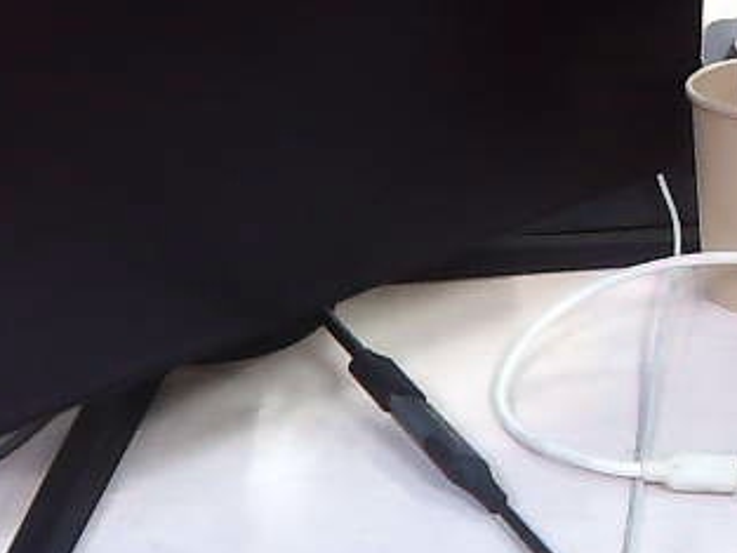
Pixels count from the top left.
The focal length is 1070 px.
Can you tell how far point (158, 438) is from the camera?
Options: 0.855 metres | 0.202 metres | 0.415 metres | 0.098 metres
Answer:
0.415 metres
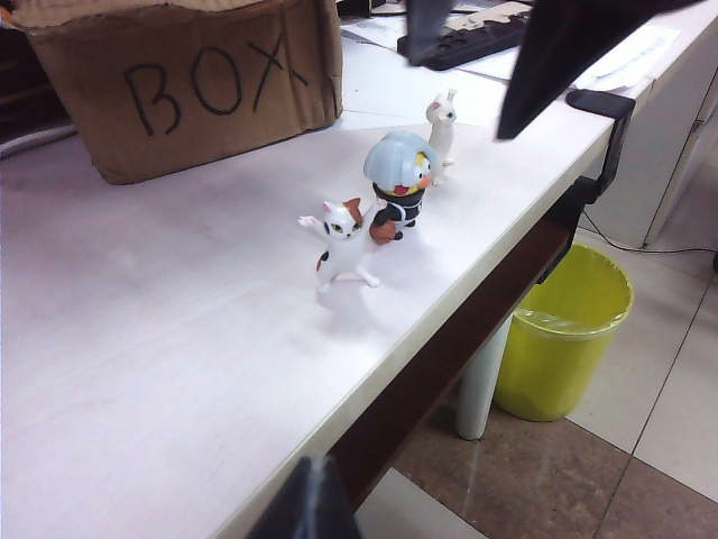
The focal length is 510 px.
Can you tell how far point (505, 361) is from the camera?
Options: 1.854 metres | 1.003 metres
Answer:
1.003 metres
